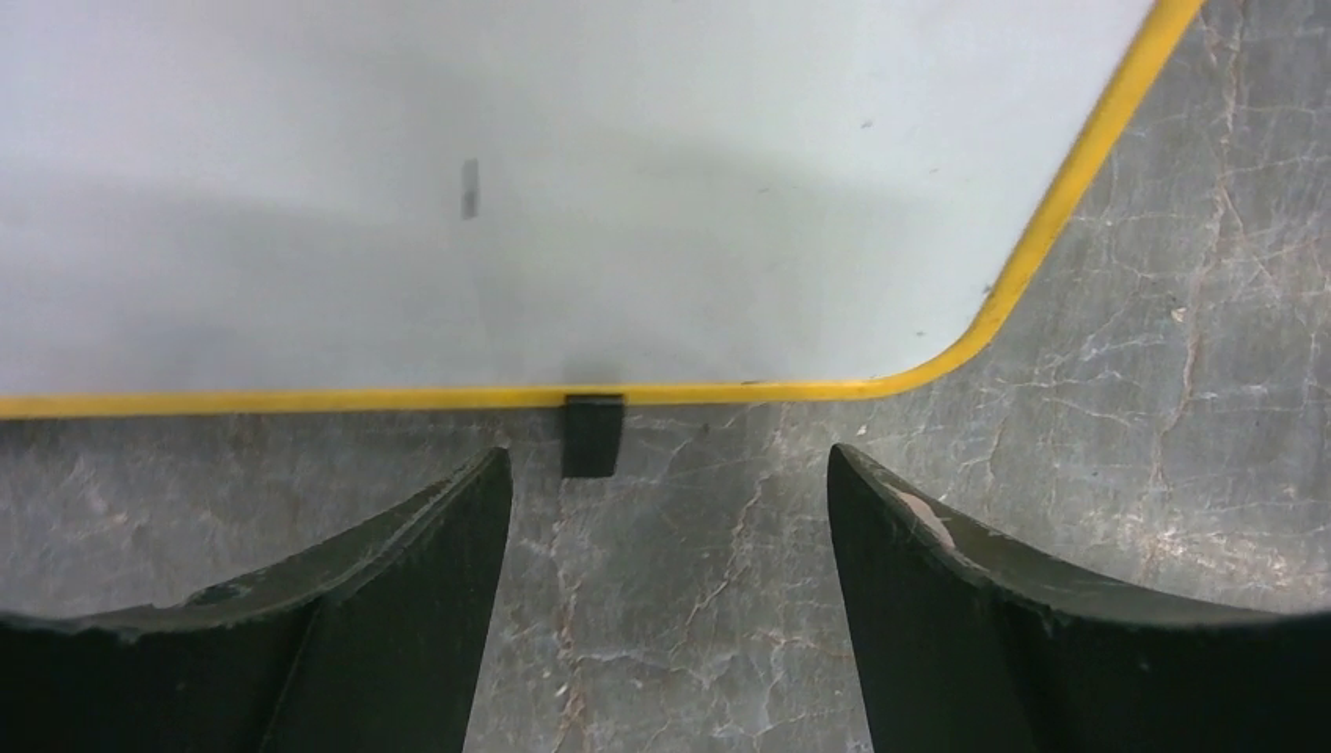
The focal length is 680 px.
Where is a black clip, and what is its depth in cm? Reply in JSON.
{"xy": [594, 411], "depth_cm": 15.0}
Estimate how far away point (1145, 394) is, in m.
0.19
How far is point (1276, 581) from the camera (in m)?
0.21
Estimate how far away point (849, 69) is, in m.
0.10
